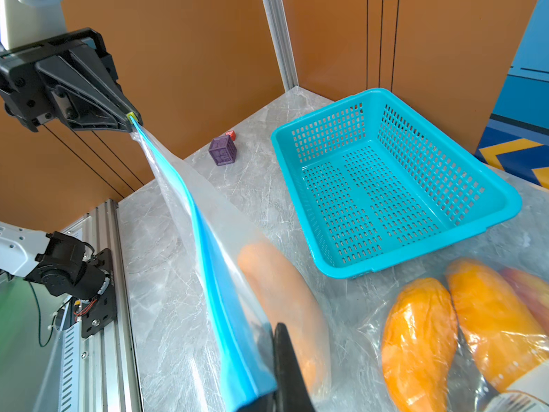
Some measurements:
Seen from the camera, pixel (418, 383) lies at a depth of 24.3 cm.
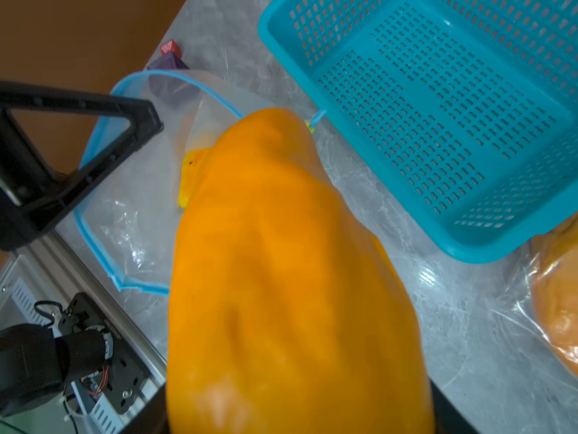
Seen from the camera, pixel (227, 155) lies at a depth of 8.9 cm.
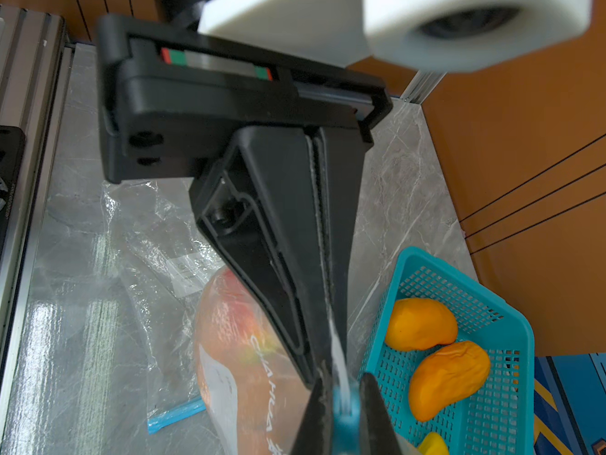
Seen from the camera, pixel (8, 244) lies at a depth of 42.3 cm.
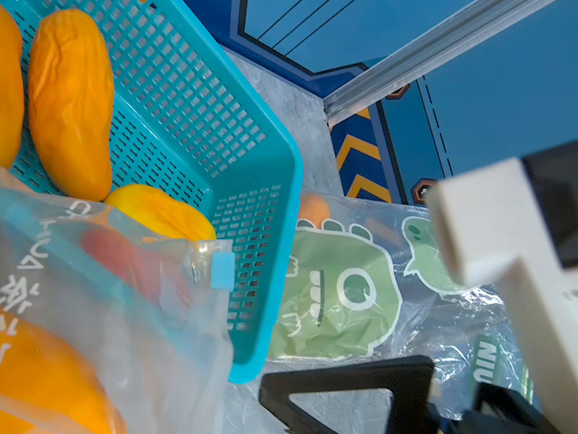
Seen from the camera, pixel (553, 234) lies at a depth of 12.2 cm.
